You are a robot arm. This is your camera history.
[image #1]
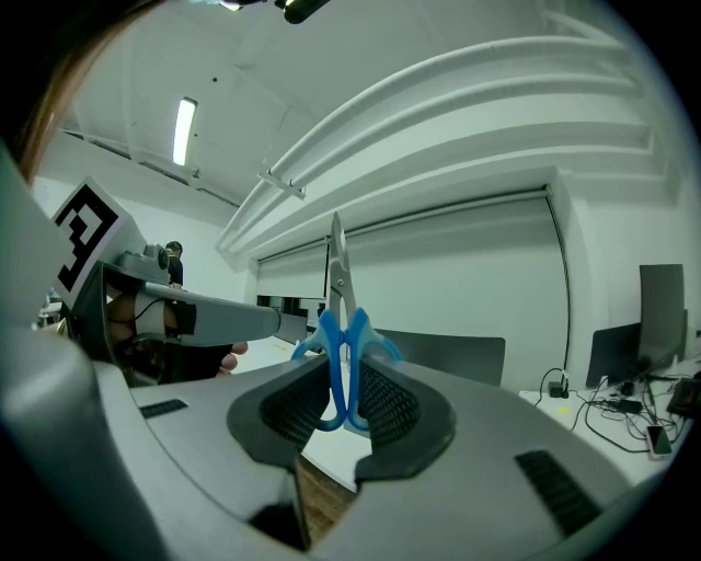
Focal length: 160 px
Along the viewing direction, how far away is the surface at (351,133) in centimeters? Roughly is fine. ~134 centimetres.
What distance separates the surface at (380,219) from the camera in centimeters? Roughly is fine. ~128 centimetres.
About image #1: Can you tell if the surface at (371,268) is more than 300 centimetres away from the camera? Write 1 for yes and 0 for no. 0
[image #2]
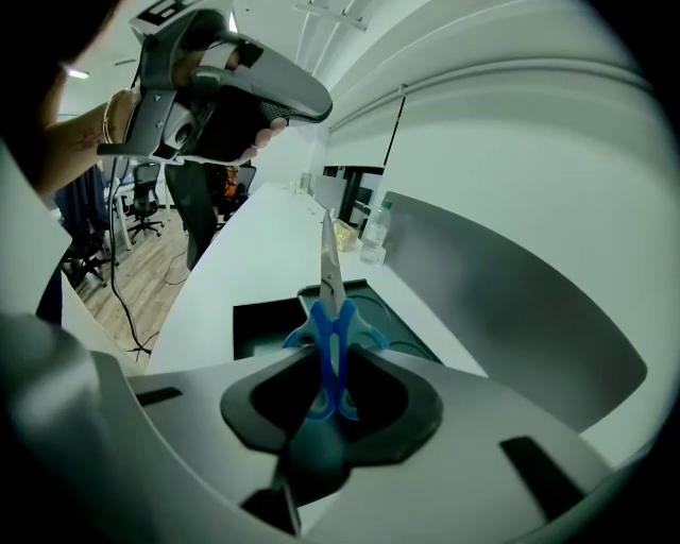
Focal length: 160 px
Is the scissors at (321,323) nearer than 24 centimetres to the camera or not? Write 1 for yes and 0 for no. 1
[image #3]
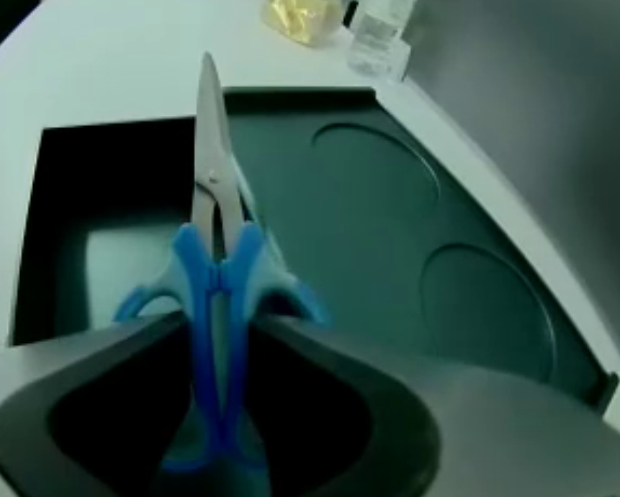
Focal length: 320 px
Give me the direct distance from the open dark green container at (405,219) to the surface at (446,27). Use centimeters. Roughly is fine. ~37 centimetres.
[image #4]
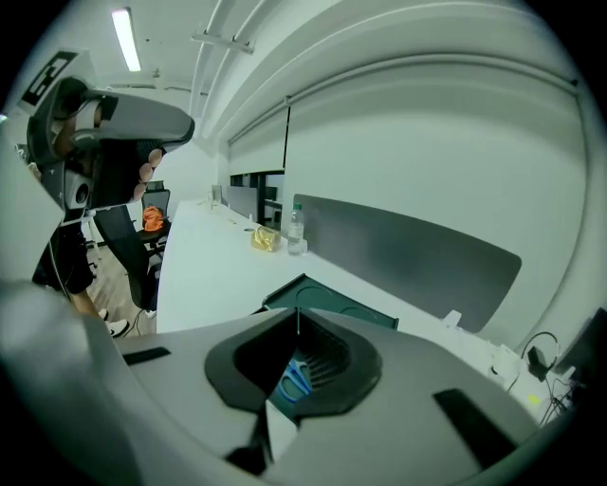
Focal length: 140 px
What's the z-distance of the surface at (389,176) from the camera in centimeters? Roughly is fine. ~56 centimetres.
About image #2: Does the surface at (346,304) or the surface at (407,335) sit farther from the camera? The surface at (407,335).
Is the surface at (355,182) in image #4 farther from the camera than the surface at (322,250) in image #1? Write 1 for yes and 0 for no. 0
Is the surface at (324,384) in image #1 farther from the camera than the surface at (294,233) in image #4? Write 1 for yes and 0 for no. 0
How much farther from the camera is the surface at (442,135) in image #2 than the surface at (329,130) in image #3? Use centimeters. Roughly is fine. 35 centimetres.
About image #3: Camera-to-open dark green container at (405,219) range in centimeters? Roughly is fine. ~18 centimetres.
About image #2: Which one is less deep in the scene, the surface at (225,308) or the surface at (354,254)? The surface at (225,308).
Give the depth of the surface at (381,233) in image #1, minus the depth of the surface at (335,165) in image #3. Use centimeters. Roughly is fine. 111 centimetres.
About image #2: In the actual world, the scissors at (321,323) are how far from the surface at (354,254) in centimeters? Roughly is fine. ~53 centimetres.
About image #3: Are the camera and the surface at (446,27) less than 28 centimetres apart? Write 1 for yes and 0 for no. 0
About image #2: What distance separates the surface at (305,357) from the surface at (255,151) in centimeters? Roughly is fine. ~17 centimetres.
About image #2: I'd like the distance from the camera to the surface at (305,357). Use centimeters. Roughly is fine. ~9 centimetres.
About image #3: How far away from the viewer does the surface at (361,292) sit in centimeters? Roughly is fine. ~14 centimetres.
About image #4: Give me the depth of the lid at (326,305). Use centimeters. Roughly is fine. ~29 centimetres.
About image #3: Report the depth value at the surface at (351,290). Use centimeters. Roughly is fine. ~14 centimetres.
